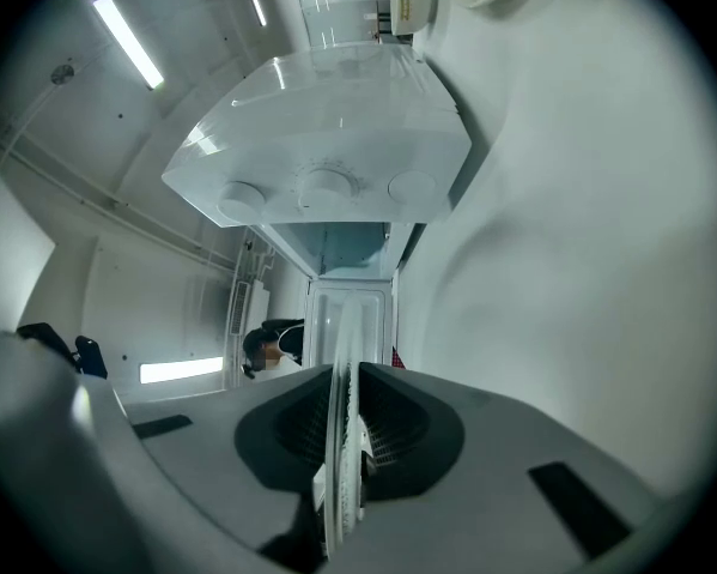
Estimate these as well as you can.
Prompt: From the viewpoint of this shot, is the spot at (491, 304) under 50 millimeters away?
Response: Nope.

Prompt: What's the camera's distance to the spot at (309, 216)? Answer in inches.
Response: 6.3

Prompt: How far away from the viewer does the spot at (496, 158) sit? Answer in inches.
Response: 3.4

